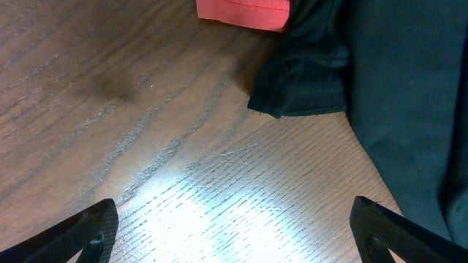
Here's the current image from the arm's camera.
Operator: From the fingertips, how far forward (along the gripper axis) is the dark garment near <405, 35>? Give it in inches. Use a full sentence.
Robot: Ignoring sideways offset, the dark garment near <405, 35> is ahead of the fingertips along the approach axis by 3.3 in.
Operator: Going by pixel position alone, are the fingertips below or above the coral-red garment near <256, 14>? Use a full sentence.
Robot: In the camera image, the fingertips are below the coral-red garment near <256, 14>.
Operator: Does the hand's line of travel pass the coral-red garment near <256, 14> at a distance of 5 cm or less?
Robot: No
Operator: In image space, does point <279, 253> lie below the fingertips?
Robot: Yes.
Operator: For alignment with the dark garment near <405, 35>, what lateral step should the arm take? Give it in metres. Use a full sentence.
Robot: The side offset from the fingertips to the dark garment near <405, 35> works out to 0.106 m right.
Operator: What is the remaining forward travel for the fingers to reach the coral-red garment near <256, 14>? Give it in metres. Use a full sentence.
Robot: Along where the gripper points, the separation between its tips and the coral-red garment near <256, 14> is 0.085 m.
